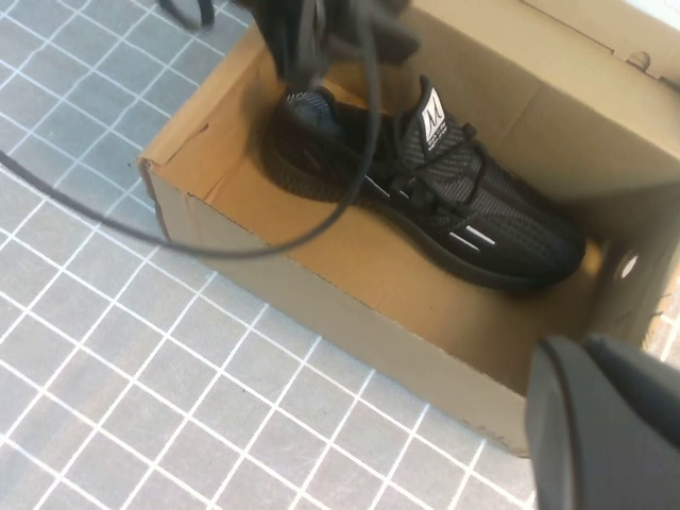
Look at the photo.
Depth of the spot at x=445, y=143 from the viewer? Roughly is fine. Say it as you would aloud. Forty-six centimetres
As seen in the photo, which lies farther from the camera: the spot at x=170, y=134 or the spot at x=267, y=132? The spot at x=267, y=132
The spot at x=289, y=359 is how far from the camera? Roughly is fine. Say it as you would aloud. Forty-eight centimetres
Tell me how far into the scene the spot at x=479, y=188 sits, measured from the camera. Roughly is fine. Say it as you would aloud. Forty-seven centimetres
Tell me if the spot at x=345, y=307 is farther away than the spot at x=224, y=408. No
